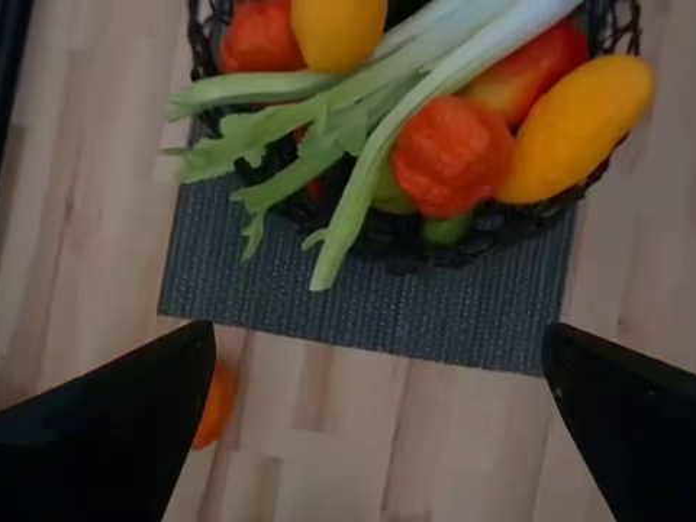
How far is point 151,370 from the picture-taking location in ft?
0.253

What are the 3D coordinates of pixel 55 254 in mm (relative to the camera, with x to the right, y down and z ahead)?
(-256, -6, 407)

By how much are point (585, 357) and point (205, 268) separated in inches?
14.28

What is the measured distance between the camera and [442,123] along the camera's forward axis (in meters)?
0.270

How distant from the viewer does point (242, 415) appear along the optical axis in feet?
1.337

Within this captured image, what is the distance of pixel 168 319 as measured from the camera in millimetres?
409

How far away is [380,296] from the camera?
1.368 ft

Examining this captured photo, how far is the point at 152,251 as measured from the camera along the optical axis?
1.350 feet

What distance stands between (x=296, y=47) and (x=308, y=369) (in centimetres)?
25.7

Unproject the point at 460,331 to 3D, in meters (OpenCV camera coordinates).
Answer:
(0.100, 0.063, 0.419)

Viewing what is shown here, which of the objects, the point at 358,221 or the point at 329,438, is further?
the point at 329,438

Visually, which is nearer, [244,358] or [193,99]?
[193,99]

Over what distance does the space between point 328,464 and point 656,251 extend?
35.5cm

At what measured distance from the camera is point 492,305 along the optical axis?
1.381ft

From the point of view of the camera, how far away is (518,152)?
307 millimetres

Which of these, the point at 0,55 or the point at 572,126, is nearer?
the point at 572,126

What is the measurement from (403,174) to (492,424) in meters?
0.257

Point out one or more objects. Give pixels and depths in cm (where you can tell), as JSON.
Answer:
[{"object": "orange fruit", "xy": [213, 403]}, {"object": "basket", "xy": [458, 234], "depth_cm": 33.3}]
